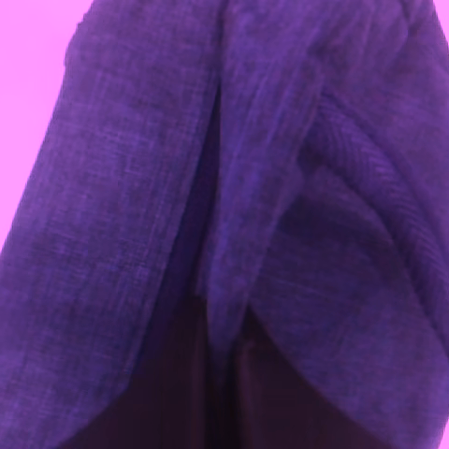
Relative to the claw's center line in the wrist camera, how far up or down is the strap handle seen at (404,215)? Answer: Approximately 0.031 meters up.
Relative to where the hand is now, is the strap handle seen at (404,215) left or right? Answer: For the strap handle seen at (404,215), it's right.
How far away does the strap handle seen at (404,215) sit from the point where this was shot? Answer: Maybe 0.122 meters.
